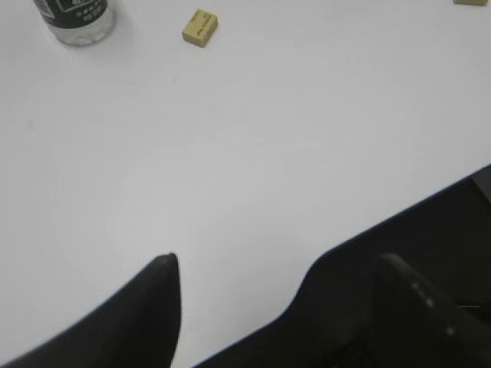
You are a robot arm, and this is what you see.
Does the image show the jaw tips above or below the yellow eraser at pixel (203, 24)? Below.
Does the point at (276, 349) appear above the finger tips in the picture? Nope.
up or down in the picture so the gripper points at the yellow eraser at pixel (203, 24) Up.
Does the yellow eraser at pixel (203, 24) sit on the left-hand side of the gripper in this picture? Yep.
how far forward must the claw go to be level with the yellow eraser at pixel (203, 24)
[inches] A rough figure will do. Approx. 13in.
